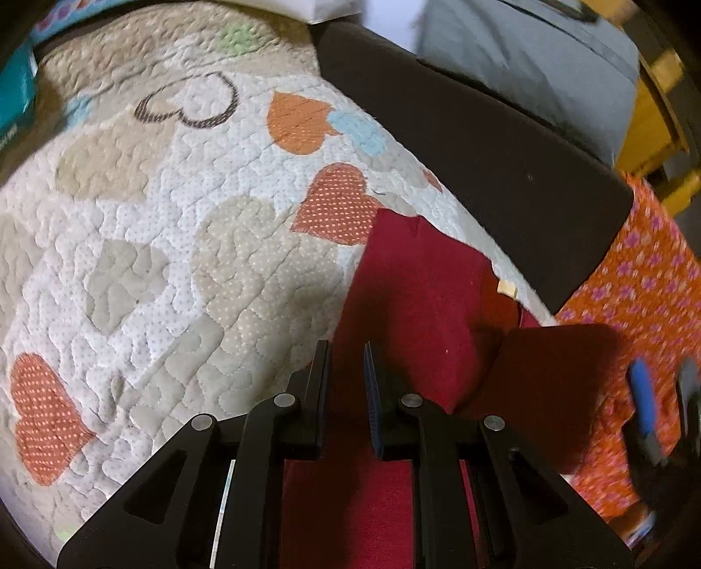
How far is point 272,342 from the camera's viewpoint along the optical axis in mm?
179

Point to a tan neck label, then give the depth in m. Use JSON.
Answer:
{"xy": [508, 288], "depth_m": 0.282}

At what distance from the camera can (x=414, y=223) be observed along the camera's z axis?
0.781 feet

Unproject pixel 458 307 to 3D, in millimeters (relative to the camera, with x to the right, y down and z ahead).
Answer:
(104, 18, 239)

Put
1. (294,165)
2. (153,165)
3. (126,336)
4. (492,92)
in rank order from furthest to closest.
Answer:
(492,92) → (294,165) → (153,165) → (126,336)

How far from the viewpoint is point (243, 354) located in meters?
0.17

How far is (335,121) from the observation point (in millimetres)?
273

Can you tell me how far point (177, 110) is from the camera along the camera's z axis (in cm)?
18.1

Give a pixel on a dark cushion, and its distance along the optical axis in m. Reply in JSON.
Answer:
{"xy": [481, 145], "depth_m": 0.309}

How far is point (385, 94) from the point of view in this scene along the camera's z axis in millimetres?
321

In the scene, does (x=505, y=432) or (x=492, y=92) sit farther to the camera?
(x=492, y=92)

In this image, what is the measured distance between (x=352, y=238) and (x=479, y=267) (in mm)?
150

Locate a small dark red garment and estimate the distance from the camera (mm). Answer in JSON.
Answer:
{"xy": [420, 298], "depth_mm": 214}

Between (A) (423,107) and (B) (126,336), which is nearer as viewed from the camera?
(B) (126,336)

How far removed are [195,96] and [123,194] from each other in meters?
0.14

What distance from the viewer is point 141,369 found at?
0.13m

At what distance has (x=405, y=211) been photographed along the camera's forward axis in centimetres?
27.3

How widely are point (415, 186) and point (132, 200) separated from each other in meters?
0.29

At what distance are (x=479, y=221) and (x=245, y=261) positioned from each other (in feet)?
1.15

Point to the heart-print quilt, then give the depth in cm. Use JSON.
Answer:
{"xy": [175, 245], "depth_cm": 16.1}

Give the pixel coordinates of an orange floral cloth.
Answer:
(635, 307)

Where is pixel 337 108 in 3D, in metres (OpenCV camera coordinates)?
(-0.012, -0.225, 0.287)
